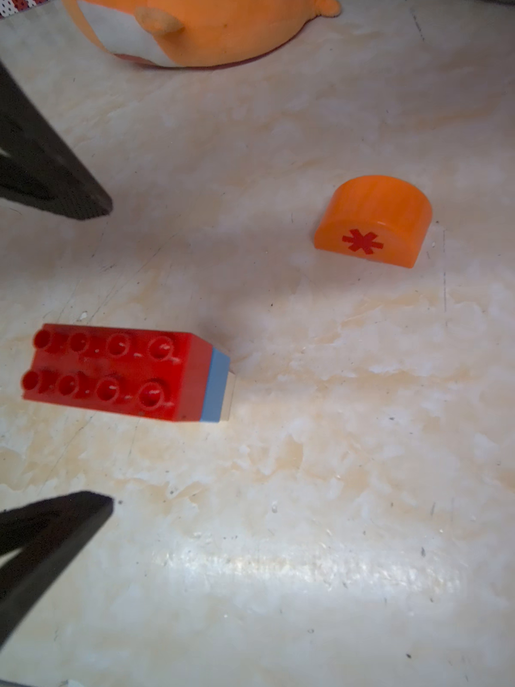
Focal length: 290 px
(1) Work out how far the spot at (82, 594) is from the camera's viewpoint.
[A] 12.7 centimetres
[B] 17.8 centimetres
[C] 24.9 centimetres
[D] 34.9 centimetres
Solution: B
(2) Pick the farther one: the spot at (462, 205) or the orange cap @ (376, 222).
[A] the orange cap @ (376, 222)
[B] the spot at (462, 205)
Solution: B
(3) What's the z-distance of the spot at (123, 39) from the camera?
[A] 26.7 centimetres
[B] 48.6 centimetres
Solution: A
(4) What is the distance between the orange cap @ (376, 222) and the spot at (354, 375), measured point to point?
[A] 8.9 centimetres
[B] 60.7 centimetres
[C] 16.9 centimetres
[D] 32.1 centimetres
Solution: A
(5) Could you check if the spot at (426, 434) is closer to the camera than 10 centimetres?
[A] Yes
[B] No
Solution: B
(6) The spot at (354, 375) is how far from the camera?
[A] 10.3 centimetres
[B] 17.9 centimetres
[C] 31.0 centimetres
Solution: B
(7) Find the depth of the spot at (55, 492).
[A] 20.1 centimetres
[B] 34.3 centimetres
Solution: A
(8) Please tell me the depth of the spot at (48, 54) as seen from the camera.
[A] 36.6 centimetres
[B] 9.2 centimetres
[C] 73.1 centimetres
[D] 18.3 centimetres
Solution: A
